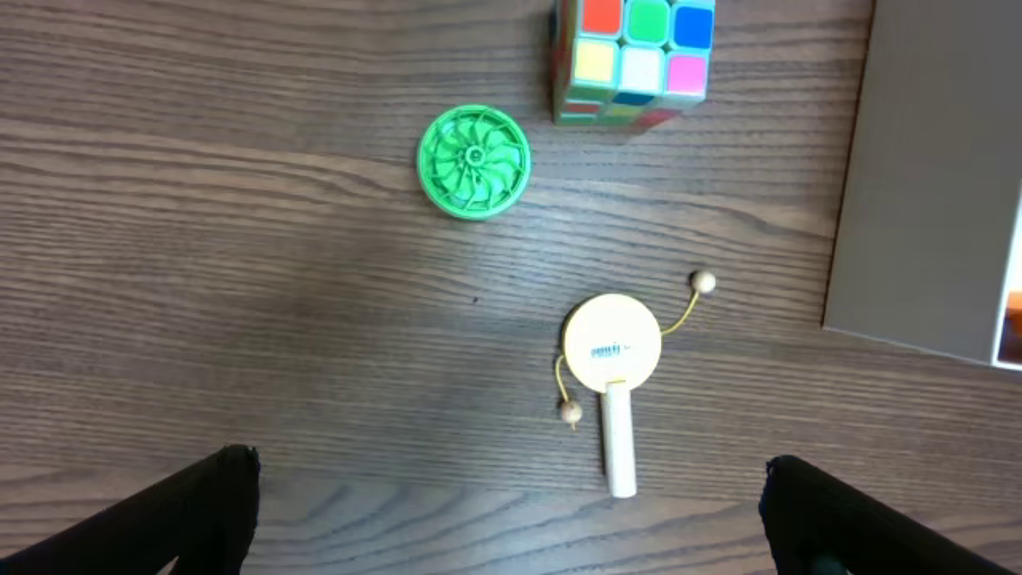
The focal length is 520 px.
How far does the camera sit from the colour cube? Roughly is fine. 203 mm
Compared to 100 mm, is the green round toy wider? no
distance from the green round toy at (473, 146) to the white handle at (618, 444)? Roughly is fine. 162 mm
